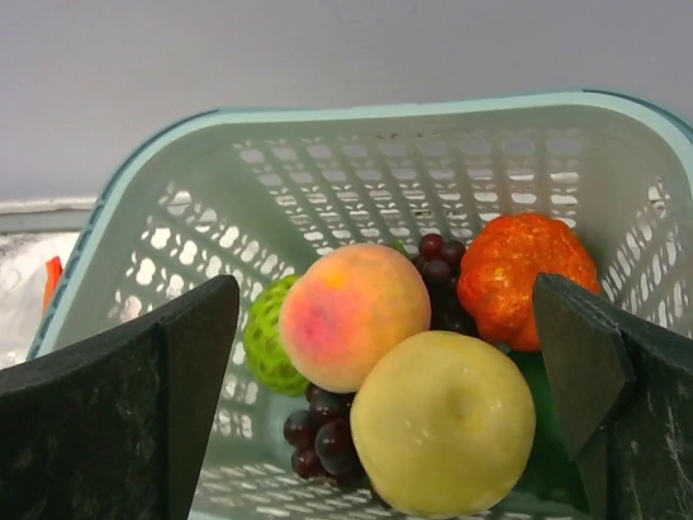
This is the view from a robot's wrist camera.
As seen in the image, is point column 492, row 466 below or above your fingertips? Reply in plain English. Point column 492, row 466 appears below the fingertips in the image.
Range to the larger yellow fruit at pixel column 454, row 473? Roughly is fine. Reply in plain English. The range from the camera to the larger yellow fruit at pixel column 454, row 473 is 0.18 meters.
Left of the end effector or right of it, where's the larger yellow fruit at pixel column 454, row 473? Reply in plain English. With the gripper as reference, the larger yellow fruit at pixel column 454, row 473 sits to the right.
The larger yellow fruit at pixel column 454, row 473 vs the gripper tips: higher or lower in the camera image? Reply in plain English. The larger yellow fruit at pixel column 454, row 473 is lower in the camera image.
